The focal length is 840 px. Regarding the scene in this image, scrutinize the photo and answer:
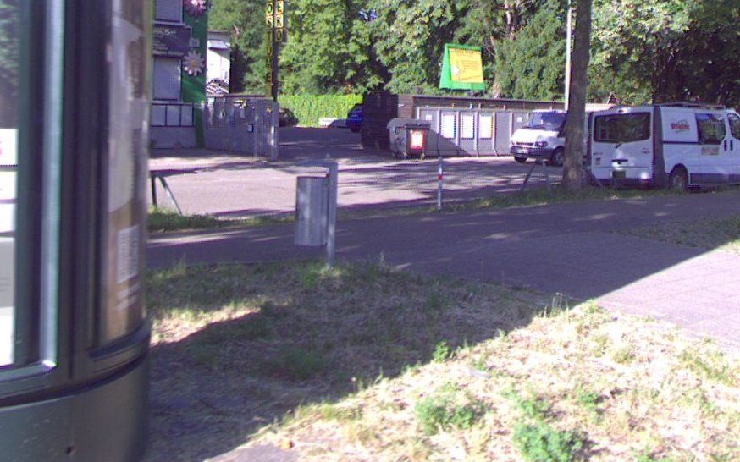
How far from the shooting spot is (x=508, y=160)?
30300 mm

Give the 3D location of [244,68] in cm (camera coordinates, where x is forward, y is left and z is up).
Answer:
(7243, 1106, 1371)

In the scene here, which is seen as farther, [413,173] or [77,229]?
[413,173]

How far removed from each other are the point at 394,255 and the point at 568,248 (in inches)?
77.6

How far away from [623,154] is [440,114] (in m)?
14.5

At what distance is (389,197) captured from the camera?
55.6 feet

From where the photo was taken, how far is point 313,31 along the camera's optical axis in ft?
196

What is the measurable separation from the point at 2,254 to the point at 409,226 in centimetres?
487

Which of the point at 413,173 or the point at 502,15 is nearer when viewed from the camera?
the point at 413,173

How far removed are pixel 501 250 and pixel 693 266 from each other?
186 centimetres

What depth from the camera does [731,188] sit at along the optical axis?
17.9 m

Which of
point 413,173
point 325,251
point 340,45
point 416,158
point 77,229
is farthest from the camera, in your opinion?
point 340,45

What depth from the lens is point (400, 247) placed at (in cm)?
902

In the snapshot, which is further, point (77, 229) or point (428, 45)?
point (428, 45)

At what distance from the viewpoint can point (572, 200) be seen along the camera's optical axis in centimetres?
1478

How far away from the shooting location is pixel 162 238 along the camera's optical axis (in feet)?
31.0

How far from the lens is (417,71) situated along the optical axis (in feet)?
159

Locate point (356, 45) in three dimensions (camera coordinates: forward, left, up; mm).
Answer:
(50477, 788, 10894)

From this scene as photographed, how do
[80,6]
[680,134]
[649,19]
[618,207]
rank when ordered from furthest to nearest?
[649,19] > [680,134] > [618,207] > [80,6]

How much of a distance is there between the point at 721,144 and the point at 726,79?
103 feet

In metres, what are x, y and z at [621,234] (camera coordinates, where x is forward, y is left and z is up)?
(10.40, -3.04, -0.03)

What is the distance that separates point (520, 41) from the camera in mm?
39975

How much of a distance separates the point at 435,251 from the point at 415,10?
37.1m
